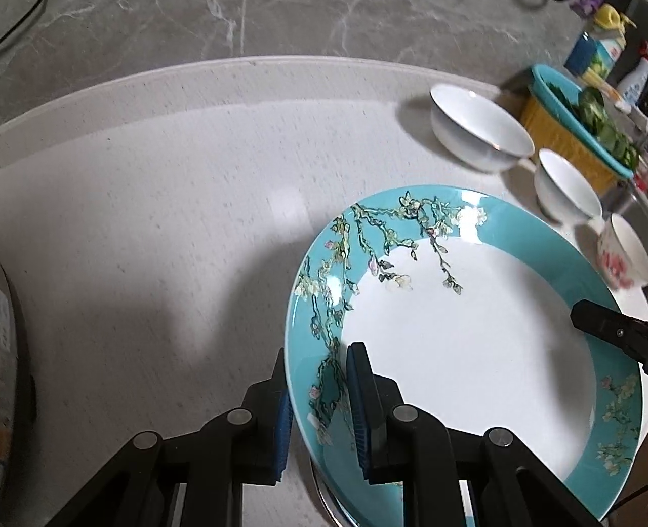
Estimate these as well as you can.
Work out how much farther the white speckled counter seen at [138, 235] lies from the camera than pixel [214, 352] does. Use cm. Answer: roughly 4.1 centimeters
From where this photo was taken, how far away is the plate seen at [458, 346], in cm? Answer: roughly 16.0 centimeters
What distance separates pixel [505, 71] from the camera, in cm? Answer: roughly 38.1 centimeters
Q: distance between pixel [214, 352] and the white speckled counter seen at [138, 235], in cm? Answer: roughly 12.8 centimeters
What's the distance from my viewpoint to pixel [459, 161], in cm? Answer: roughly 37.5 centimeters
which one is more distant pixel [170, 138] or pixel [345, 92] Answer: pixel [345, 92]
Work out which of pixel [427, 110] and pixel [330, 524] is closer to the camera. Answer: pixel [330, 524]
